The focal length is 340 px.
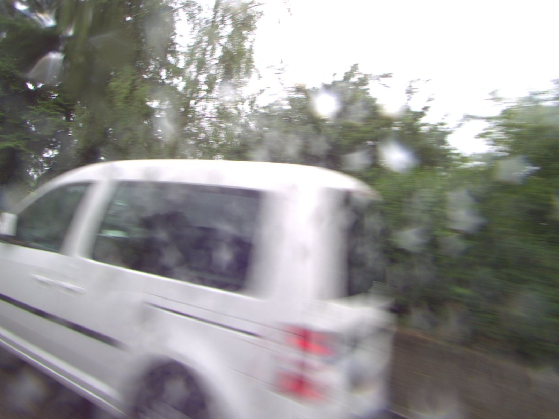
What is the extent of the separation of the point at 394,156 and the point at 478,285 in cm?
521

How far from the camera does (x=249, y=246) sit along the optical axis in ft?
6.43

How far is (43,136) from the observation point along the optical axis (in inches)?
447

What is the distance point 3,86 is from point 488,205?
14814mm

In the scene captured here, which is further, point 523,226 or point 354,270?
point 523,226

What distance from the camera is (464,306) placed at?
4844mm

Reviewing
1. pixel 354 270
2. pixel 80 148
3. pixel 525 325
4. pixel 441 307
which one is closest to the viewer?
pixel 354 270

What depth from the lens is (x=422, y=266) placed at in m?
5.16

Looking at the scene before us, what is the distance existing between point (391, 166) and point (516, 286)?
4307 mm

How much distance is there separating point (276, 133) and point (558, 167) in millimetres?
4414

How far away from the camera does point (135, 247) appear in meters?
2.48

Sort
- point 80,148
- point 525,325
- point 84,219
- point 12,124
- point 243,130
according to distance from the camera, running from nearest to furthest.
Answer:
point 84,219, point 525,325, point 243,130, point 80,148, point 12,124

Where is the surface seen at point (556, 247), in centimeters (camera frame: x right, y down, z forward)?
(356, 48, 466)

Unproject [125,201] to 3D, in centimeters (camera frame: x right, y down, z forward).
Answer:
(-103, -5, 224)

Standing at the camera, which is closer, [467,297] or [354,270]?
[354,270]

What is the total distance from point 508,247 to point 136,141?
30.0 feet

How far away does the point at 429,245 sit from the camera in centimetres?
509

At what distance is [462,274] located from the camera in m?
4.91

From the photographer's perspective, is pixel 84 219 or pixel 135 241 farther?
pixel 135 241

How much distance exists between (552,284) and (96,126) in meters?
10.9

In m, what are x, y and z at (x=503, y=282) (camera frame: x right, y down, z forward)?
(2.88, 0.91, 4.60)

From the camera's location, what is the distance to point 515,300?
4.43m

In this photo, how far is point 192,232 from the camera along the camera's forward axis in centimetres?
202
